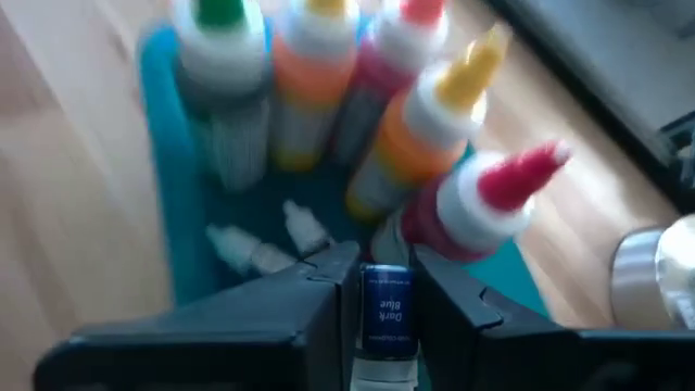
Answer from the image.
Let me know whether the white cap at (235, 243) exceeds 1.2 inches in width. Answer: no
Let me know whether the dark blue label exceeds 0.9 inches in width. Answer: no
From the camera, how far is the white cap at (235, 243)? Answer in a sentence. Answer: I'd estimate 6.5 inches.
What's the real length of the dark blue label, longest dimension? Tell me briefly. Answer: Around 0.8 inches, longest side.
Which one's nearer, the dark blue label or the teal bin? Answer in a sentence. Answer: The dark blue label is closer.
